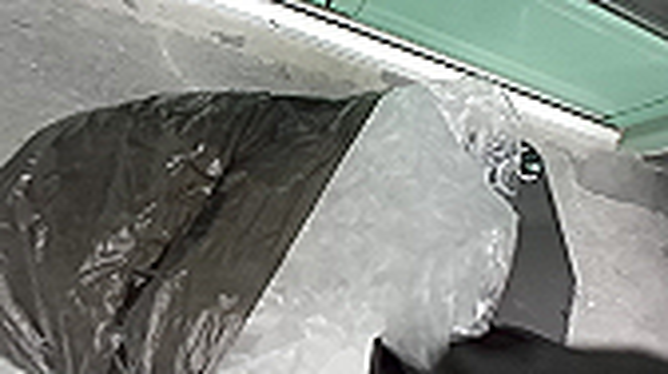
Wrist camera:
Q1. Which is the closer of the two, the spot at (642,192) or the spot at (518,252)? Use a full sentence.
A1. The spot at (642,192) and the spot at (518,252) differ in depth, and the closer of them is the spot at (518,252).

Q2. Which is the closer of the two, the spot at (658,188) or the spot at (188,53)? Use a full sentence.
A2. The spot at (658,188) and the spot at (188,53) differ in depth, and the closer of them is the spot at (188,53).

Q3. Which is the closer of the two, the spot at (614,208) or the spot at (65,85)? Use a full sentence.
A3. The spot at (614,208) and the spot at (65,85) differ in depth, and the closer of them is the spot at (65,85).

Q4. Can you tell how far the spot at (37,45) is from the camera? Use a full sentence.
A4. The camera sees the spot at (37,45) at a depth of 59.8 centimetres.

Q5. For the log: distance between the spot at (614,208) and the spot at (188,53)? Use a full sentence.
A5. The spot at (614,208) and the spot at (188,53) are 117.9 centimetres apart.

